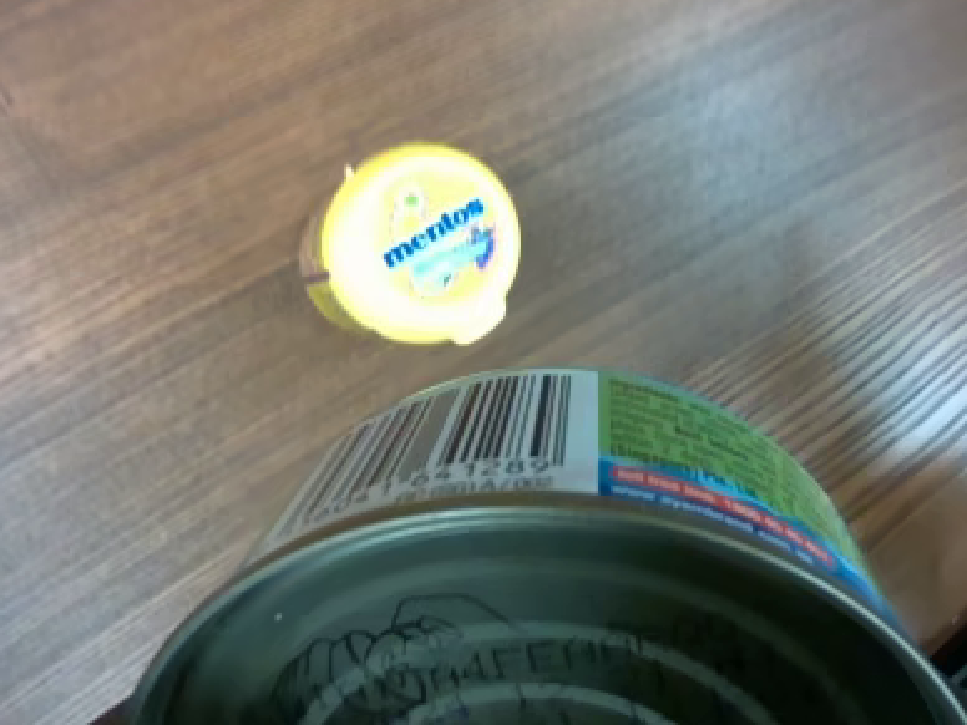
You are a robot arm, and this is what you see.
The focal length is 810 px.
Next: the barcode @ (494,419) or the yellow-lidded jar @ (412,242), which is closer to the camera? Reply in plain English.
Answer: Of the barcode @ (494,419) and the yellow-lidded jar @ (412,242), the camera is closer to the barcode.
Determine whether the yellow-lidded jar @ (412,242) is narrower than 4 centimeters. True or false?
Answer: false
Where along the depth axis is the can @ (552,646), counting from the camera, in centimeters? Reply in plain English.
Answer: The estimated depth of the can @ (552,646) from the camera is 7.1 centimeters.
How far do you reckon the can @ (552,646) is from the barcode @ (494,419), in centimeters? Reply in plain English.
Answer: The straight-line distance between the can @ (552,646) and the barcode @ (494,419) is 2.1 centimeters.
